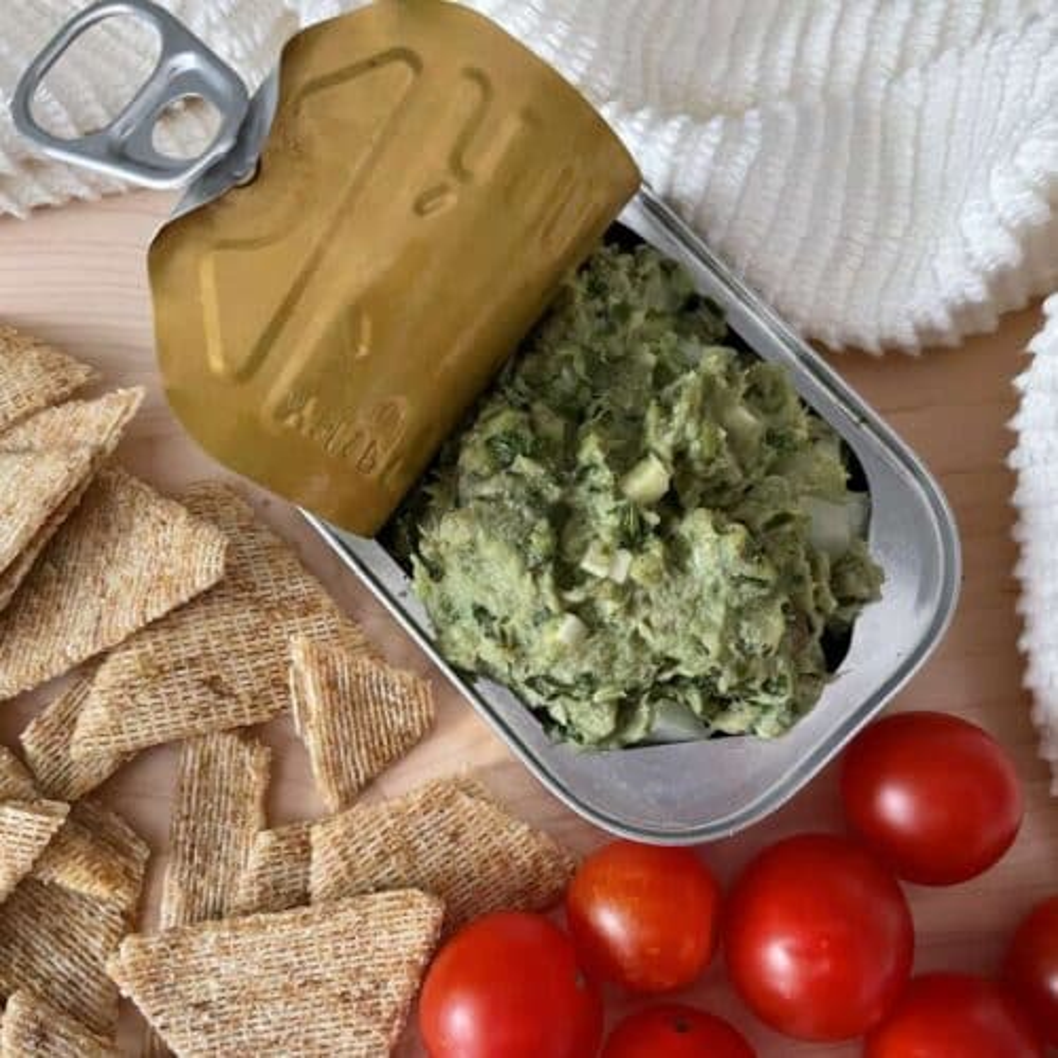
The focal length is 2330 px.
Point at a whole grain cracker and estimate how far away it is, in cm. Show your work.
Location: (214, 644)
Endpoints: (75, 754), (299, 561)
Size in pixels = √((299 − 75)² + (754 − 561)²) = 296 px
Real size ≈ 4.0 cm
Depth = focal length × real size / size in pixels = 2330 × 4.0 / 296 = 31.5 cm
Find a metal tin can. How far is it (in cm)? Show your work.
Location: (862, 673)
Endpoints: (602, 826), (868, 413)
Size in pixels = √((868 − 602)² + (826 − 413)²) = 491 px
Real size ≈ 6.3 cm
Depth = focal length × real size / size in pixels = 2330 × 6.3 / 491 = 29.9 cm
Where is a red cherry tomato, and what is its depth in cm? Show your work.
Location: (817, 938)
Endpoints: (798, 836), (841, 1037)
Size in pixels = √((841 − 798)² + (1037 − 836)²) = 206 px
Real size ≈ 2.6 cm
Depth = focal length × real size / size in pixels = 2330 × 2.6 / 206 = 29.4 cm
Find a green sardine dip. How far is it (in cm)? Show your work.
Location: (642, 523)
Endpoints: (557, 299), (726, 731)
Size in pixels = √((726 − 557)² + (731 − 299)²) = 464 px
Real size ≈ 5.5 cm
Depth = focal length × real size / size in pixels = 2330 × 5.5 / 464 = 27.6 cm
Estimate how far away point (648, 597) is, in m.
0.27
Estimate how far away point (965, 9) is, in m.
0.32
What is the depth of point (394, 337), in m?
0.27
